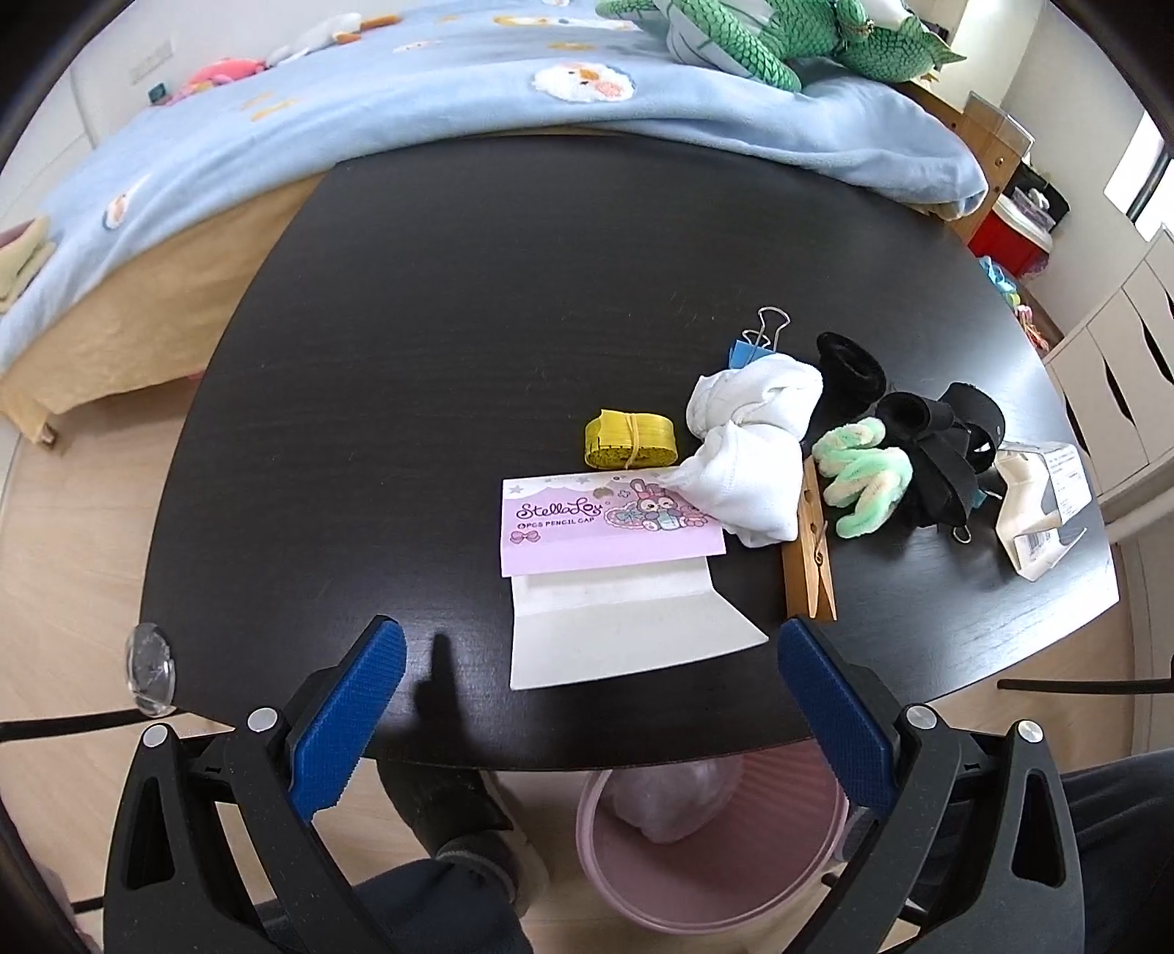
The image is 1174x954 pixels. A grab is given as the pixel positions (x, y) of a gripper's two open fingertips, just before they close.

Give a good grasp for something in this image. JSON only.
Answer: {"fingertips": [[681, 368], [699, 602]]}

